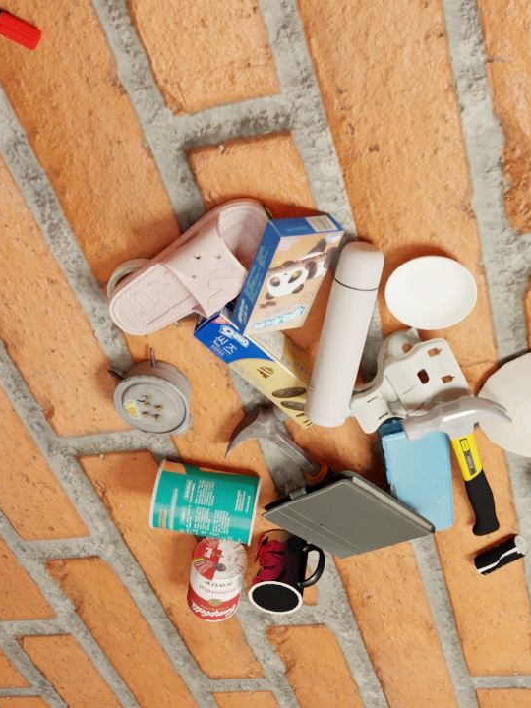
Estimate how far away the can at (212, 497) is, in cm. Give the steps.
Edge pixels: (152, 494), (256, 512)
Real size ~ 15.3 cm
Size in the image = sqrt((256 - 152)**2 + (512 - 494)**2) = 106 px
Focal length ~ 900 px
Depth = focal length * real size / size in the image = 900 * 15.3 / 106 = 129.9 cm
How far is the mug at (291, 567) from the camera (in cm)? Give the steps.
Edge pixels: (284, 530), (284, 613)
Real size ~ 12.7 cm
Size in the image = 613 - 530 = 83 px
Depth = focal length * real size / size in the image = 900 * 12.7 / 83 = 137.7 cm
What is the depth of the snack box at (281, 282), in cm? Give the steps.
Edge pixels: (306, 216), (262, 332)
Real size ~ 14.3 cm
Size in the image = sqrt((306 - 262)**2 + (332 - 216)**2) = 124 px
Depth = focal length * real size / size in the image = 900 * 14.3 / 124 = 103.8 cm
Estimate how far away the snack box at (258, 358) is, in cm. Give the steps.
Edge pixels: (194, 327), (311, 424)
Real size ~ 19.0 cm
Size in the image = sqrt((311 - 194)**2 + (424 - 327)**2) = 152 px
Depth = focal length * real size / size in the image = 900 * 19.0 / 152 = 112.5 cm
